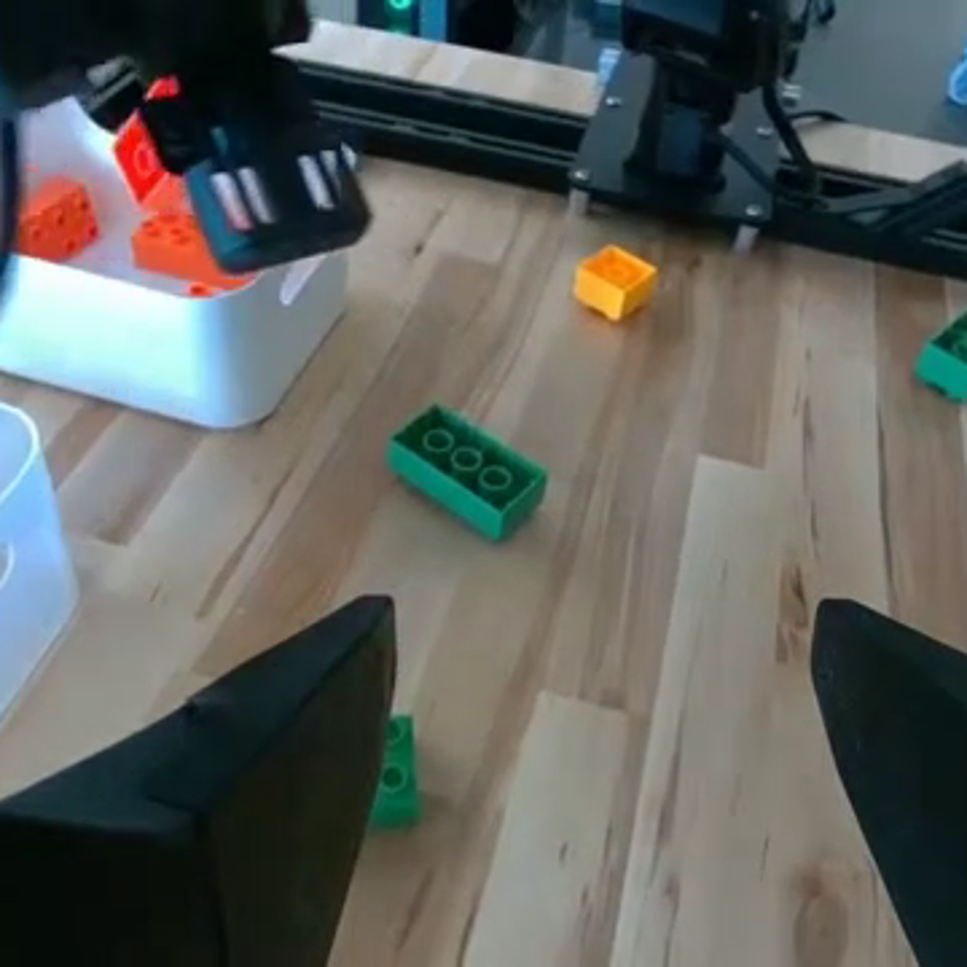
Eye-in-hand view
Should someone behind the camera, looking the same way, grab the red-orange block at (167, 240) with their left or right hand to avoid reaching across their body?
left
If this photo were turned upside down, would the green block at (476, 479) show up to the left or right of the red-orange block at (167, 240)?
left
